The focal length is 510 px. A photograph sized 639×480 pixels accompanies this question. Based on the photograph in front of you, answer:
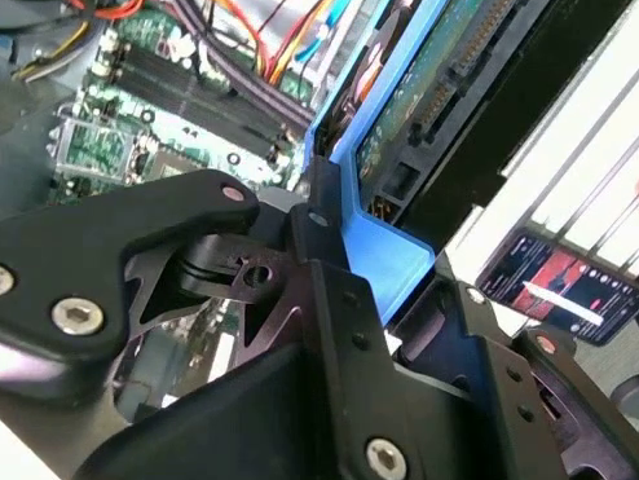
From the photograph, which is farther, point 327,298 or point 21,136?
point 21,136

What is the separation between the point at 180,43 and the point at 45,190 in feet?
0.604

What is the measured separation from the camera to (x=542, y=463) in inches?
2.97

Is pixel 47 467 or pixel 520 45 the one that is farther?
pixel 520 45

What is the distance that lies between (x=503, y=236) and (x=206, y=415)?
44.8 centimetres

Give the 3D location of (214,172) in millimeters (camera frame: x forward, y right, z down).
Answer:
(113, -23, -15)

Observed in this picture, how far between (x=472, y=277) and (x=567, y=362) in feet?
1.283

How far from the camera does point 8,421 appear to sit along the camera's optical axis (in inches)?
2.47

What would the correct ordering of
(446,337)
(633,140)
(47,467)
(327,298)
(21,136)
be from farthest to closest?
(633,140) > (21,136) > (446,337) > (327,298) > (47,467)

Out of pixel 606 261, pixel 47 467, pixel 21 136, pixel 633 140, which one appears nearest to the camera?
pixel 47 467

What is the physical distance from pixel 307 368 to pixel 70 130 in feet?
1.248

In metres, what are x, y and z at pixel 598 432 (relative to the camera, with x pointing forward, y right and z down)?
(0.096, 0.054, 0.037)

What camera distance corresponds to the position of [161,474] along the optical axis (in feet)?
0.186

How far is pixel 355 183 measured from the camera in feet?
0.462

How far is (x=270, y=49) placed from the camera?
40.0 cm

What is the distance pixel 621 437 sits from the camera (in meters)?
0.094

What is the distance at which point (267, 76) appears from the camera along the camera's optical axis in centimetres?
33.6

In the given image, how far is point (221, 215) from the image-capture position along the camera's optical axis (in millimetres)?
102

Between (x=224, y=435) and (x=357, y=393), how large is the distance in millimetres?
19

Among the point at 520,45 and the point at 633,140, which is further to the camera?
the point at 633,140

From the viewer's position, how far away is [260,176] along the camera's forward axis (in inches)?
17.03

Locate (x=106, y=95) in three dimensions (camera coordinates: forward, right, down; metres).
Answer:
(0.402, -0.166, -0.113)

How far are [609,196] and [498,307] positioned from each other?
0.476 feet
